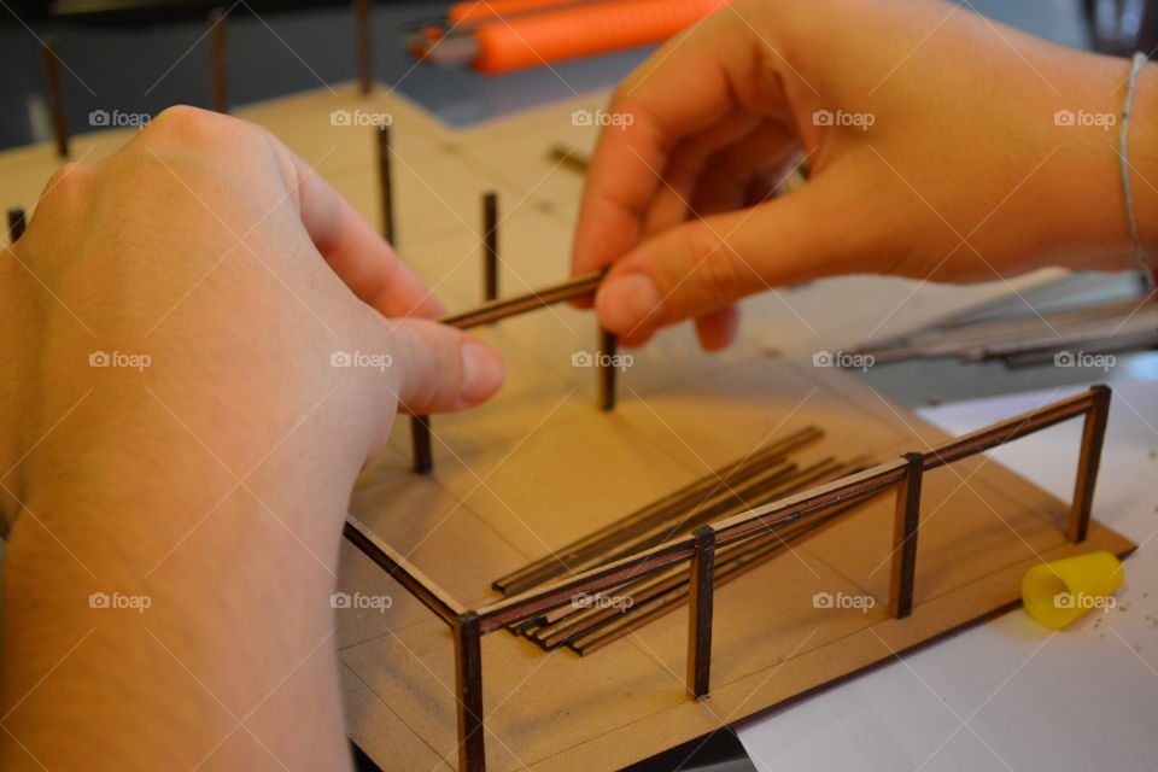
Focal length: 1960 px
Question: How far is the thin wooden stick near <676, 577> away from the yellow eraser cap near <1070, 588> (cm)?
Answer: approx. 8.8 cm

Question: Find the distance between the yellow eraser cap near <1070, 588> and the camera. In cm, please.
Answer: approx. 43.8 cm

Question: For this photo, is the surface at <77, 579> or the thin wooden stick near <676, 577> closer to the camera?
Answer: the surface at <77, 579>

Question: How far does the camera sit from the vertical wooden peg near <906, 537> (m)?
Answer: approx. 0.427 m

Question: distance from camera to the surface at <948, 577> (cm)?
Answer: approx. 44.7 cm

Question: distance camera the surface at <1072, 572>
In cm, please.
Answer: approx. 44.1 cm

